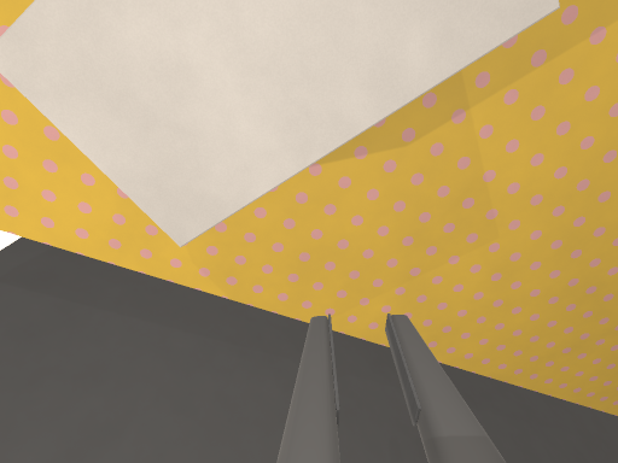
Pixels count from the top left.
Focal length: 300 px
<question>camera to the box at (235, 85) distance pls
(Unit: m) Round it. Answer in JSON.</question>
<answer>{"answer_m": 0.13}</answer>
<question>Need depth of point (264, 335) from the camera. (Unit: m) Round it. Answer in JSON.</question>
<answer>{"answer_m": 0.65}</answer>
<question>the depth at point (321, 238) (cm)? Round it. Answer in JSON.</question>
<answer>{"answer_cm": 28}</answer>
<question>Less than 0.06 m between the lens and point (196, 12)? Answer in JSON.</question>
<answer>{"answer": false}</answer>
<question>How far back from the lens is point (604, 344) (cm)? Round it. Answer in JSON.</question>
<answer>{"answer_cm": 37}</answer>
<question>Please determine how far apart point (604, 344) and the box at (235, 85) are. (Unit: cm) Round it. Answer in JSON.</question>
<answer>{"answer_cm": 51}</answer>
